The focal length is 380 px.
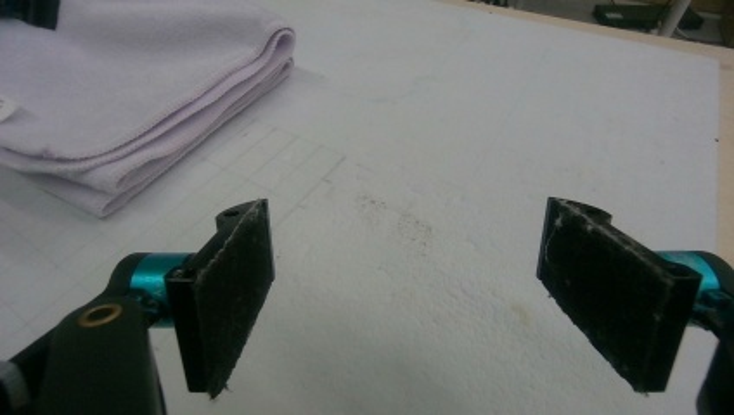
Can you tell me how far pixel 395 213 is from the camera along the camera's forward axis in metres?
0.205

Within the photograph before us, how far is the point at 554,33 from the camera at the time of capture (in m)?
0.347

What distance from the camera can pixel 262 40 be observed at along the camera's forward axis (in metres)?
0.263

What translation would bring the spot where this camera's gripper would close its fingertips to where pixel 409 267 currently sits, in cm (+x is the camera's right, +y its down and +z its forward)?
(1.2, 2.3, 6.9)

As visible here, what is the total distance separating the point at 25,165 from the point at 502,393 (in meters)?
0.267

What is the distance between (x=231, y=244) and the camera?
7.9cm

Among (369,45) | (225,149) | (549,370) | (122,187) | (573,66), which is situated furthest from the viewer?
(369,45)

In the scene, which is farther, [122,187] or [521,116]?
[521,116]

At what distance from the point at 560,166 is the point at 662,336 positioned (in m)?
0.179

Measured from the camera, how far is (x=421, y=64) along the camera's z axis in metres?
0.315

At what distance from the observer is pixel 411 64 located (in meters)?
0.316

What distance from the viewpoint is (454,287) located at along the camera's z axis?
6.83 inches

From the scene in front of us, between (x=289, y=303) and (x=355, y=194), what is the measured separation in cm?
7.4

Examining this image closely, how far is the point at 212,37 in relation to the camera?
0.866ft

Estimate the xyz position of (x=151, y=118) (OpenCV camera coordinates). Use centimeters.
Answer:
(-12.5, -5.2, 21.8)

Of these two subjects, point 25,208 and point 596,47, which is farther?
point 596,47

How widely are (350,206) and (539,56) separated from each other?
0.757 ft

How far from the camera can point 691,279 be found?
63mm

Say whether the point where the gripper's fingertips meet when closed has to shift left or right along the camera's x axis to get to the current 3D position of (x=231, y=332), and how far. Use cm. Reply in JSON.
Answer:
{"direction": "left", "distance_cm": 3.6}

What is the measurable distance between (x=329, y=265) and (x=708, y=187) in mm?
217

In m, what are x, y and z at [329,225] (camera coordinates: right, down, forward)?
(-0.020, 0.010, 0.200)

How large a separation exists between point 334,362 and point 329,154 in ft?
0.428

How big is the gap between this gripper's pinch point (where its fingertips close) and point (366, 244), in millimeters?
81

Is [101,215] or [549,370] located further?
[101,215]

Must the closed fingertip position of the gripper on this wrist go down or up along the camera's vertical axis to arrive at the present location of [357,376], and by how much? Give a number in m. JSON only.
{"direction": "down", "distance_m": 0.061}

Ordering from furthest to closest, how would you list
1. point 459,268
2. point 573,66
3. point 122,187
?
1. point 573,66
2. point 122,187
3. point 459,268

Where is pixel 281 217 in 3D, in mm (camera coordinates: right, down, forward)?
(-47, 6, 206)
